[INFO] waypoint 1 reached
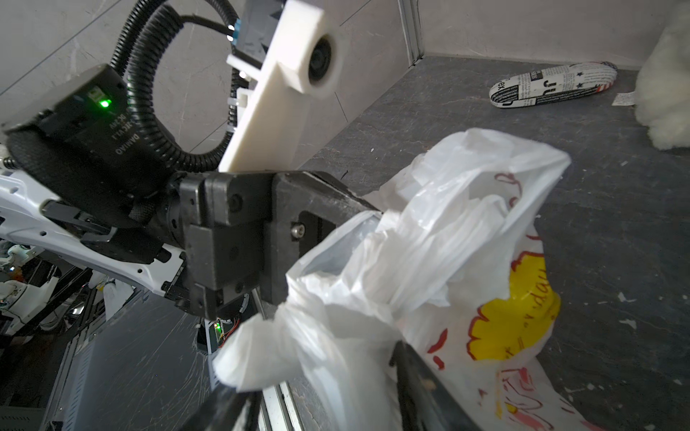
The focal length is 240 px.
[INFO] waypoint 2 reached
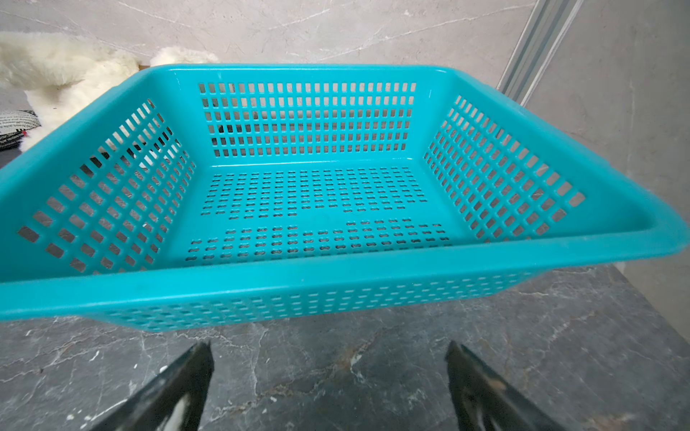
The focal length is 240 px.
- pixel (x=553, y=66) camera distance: 36.0 cm
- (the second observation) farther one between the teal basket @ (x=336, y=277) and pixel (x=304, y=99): pixel (x=304, y=99)
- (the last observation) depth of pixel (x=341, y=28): 34.1 cm
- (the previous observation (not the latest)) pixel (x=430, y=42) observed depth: 68.4 cm
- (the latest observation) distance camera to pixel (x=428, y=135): 30.1 cm
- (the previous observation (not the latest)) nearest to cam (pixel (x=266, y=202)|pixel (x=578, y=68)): pixel (x=266, y=202)
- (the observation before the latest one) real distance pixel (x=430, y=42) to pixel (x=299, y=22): 76.2 cm
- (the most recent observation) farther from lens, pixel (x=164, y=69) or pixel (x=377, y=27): pixel (x=377, y=27)
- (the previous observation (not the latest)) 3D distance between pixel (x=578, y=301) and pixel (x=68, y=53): 82.3 cm
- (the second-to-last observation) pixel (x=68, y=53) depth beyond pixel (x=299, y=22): 32.5 cm
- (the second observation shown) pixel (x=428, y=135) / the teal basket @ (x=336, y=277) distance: 26.3 cm
